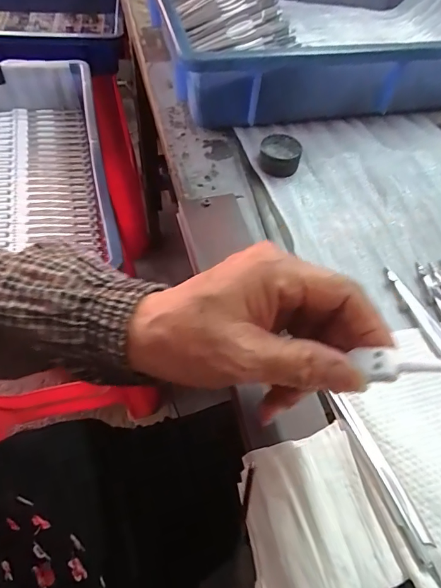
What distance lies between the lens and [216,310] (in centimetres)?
17.1

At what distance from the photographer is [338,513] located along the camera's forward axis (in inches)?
8.28

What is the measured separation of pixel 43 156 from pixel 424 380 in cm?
59.8

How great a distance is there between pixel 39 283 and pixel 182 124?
10.69 inches

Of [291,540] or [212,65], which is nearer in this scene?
[291,540]

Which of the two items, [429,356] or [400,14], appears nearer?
[429,356]

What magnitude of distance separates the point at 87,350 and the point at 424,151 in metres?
0.388

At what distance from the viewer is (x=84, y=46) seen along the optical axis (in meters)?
0.698

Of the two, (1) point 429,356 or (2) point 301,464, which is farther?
(1) point 429,356

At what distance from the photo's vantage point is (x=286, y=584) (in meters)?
0.196

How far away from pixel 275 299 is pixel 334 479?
11.6cm

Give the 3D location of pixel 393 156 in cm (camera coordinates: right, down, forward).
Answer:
(17.4, -13.8, 39.6)

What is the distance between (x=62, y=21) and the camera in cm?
89.4

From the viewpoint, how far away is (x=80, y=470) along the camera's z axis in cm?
41.6

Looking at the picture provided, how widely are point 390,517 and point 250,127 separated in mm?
349

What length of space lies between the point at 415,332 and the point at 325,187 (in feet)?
0.511

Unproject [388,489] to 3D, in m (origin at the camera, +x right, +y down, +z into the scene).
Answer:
(0.092, 0.106, 0.216)

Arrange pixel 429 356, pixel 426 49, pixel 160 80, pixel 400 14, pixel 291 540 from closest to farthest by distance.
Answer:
pixel 291 540
pixel 429 356
pixel 426 49
pixel 160 80
pixel 400 14

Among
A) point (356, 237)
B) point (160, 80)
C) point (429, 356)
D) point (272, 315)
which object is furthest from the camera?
point (160, 80)

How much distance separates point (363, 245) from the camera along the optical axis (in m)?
0.321

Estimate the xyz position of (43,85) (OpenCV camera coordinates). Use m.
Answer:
(-0.289, -0.340, 0.641)

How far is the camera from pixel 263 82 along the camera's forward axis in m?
0.363

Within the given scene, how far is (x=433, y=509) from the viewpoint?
0.684 ft
